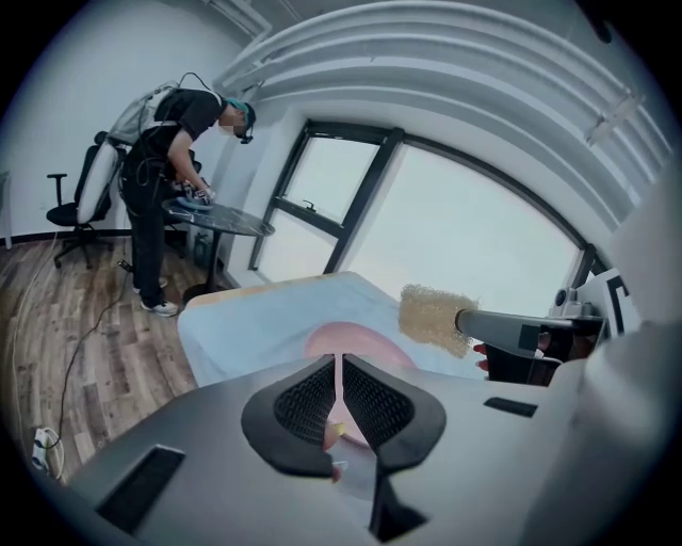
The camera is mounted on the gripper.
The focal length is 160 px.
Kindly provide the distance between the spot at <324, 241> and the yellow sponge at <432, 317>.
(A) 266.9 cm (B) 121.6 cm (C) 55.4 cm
(B) 121.6 cm
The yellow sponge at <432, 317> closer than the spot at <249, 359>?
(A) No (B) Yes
(B) Yes
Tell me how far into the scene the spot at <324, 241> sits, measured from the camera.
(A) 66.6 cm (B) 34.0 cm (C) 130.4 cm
(C) 130.4 cm
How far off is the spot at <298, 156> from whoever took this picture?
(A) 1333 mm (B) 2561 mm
(A) 1333 mm
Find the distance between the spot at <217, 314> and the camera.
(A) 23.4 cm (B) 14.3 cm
(A) 23.4 cm
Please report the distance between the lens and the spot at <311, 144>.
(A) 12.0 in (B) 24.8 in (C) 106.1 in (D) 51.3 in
(D) 51.3 in
